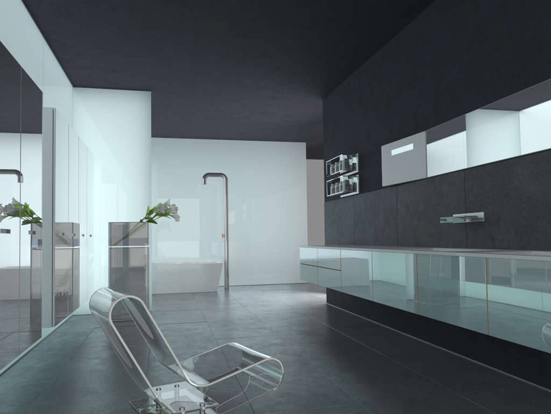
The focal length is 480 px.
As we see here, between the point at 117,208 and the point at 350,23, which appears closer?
the point at 350,23

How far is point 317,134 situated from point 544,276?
374 inches

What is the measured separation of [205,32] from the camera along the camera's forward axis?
5.96 m

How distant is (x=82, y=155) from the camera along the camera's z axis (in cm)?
647

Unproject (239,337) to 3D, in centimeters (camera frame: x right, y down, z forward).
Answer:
(-45, 147, 586)

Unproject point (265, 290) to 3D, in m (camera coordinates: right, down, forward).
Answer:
(-0.23, 1.70, 11.14)

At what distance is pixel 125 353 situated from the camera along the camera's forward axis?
312 centimetres

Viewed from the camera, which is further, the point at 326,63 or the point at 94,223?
the point at 94,223

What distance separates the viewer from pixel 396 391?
12.3 ft

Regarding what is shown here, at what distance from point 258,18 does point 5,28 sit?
266 cm

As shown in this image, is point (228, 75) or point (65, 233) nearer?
point (65, 233)

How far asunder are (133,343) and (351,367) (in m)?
2.66

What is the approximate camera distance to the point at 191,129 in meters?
11.2

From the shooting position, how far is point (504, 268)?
312 centimetres

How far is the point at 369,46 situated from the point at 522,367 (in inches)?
174

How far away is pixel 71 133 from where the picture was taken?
5717 mm

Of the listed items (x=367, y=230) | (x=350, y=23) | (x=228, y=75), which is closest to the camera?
(x=350, y=23)

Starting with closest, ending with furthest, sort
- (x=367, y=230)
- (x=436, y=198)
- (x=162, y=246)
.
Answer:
(x=436, y=198)
(x=367, y=230)
(x=162, y=246)

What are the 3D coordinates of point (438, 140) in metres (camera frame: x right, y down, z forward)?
(1.75, -0.82, 5.12)

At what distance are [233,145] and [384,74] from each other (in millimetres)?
6497

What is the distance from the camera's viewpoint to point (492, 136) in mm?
4280

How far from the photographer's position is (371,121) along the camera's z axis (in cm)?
686

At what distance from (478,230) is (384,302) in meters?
1.14
